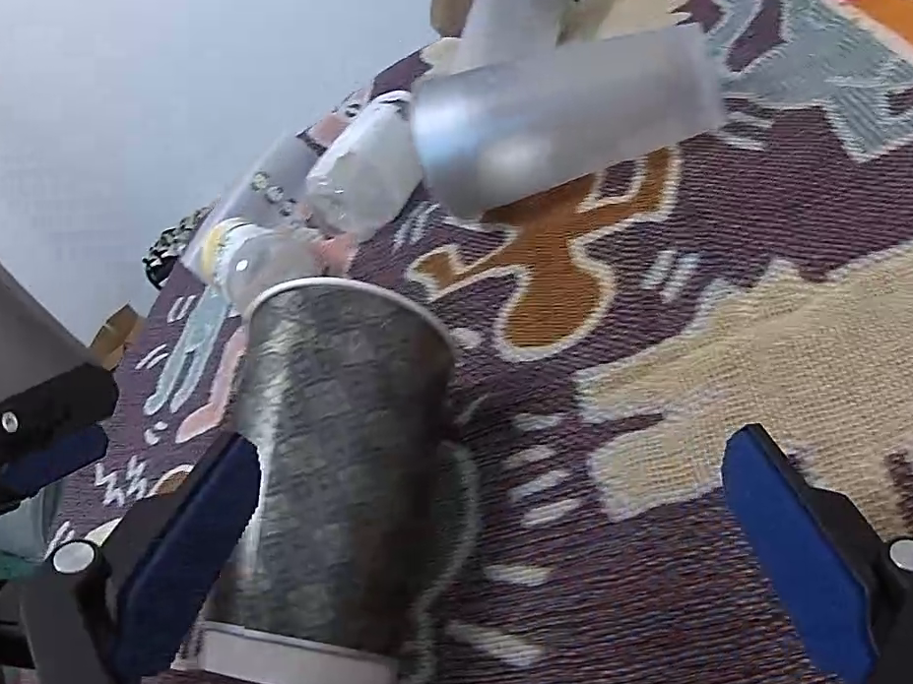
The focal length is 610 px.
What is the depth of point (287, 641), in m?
0.141
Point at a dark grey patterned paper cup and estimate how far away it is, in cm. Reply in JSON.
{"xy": [343, 378], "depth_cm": 18.6}
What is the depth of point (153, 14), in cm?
169.2
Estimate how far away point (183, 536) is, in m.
0.081
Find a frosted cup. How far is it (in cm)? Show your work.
Pixel: (501, 134)
Opposite edges: (419, 155), (719, 80)
Size in the image = sqrt((719 - 419)**2 + (155 - 80)**2) = 309 px
Actual size ~ 15.4 cm
Distance = focal length * actual size / size in the image = 610 * 15.4 / 309 = 30.4 cm
